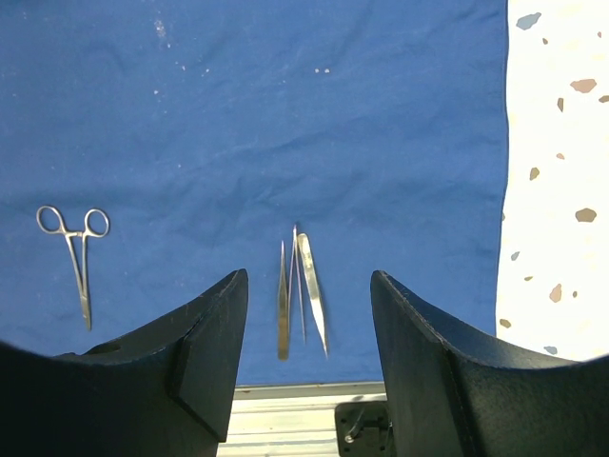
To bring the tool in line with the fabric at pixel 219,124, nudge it left.
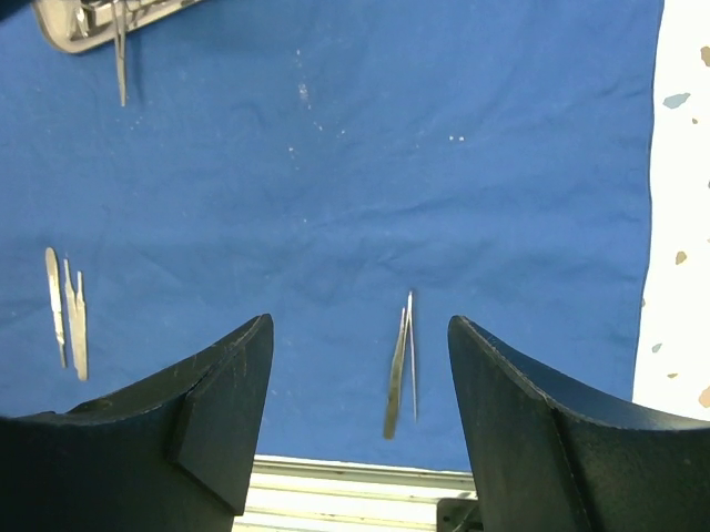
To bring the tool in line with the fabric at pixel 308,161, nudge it left.
